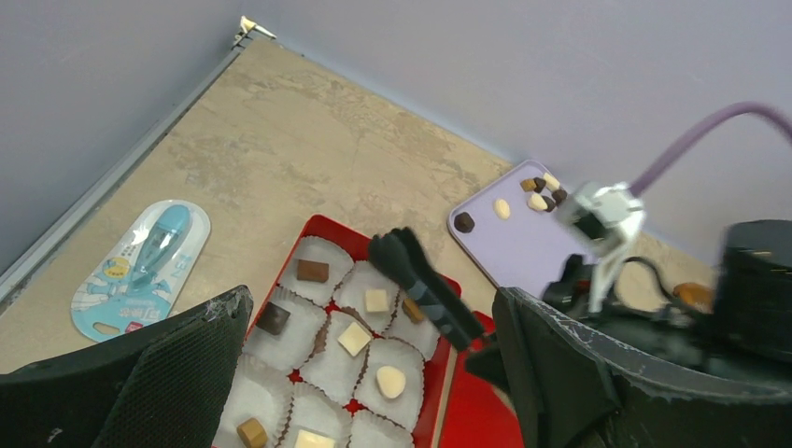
hand lateral shift for the chocolate at (312, 270): left: 0.094 m
hand lateral shift for the red box at (322, 228): left: 0.085 m
the chocolate at (312, 270) distance to camera: 0.459 m
the red box at (322, 228) offset from the gripper tips along pointing direction: 0.238 m
